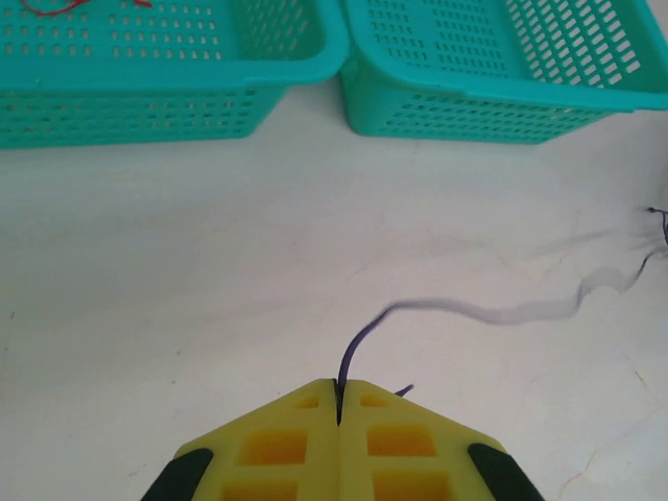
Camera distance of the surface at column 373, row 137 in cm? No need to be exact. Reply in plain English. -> Estimated at 33 centimeters.
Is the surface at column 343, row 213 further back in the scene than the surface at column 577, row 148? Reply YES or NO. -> NO.
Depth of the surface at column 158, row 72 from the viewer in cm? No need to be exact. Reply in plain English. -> I'd estimate 18 centimeters.
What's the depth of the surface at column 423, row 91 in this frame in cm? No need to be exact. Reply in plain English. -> That's 25 centimeters.
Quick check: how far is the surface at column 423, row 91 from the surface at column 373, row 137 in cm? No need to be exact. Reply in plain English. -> Roughly 9 centimeters.
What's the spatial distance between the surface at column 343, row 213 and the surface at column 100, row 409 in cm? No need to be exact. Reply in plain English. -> Roughly 19 centimeters.
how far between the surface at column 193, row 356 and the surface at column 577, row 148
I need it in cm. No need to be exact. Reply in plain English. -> approx 39 centimeters
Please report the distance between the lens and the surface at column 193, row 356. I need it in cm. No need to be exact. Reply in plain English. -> Somewhere near 24 centimeters.
